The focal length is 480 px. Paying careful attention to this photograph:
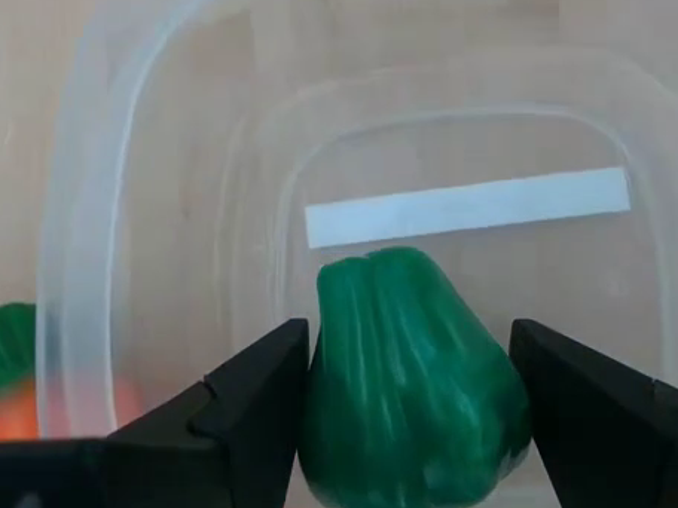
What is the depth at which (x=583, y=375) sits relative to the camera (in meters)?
0.075

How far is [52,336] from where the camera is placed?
0.134 metres

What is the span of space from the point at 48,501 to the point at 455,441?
6.0cm

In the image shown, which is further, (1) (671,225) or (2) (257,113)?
(2) (257,113)

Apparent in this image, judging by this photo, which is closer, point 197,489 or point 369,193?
point 197,489

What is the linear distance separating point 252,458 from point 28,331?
0.088m

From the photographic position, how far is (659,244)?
0.121 meters

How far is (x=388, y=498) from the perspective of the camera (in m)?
0.080

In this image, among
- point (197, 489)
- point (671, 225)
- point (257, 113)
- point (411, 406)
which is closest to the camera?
point (197, 489)

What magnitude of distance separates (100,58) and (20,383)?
10.3 centimetres

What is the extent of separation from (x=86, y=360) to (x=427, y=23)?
0.136 metres

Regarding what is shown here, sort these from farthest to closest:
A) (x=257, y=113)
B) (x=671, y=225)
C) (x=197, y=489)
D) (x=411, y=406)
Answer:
(x=257, y=113), (x=671, y=225), (x=411, y=406), (x=197, y=489)

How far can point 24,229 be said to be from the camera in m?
0.156

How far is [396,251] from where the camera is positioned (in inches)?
3.92

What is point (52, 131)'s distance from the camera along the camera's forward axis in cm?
15.9

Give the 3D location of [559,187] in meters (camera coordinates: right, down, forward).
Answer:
(0.060, -0.018, 0.127)

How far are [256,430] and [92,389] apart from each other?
8.4 cm

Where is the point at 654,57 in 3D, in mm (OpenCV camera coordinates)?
(87, -54, 127)

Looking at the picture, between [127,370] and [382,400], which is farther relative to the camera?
[127,370]

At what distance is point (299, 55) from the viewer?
145mm

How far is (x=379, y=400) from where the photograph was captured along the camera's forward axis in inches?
3.33

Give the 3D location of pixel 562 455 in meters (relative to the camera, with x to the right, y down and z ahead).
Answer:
(0.040, 0.036, 0.082)

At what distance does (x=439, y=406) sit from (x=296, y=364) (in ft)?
0.090
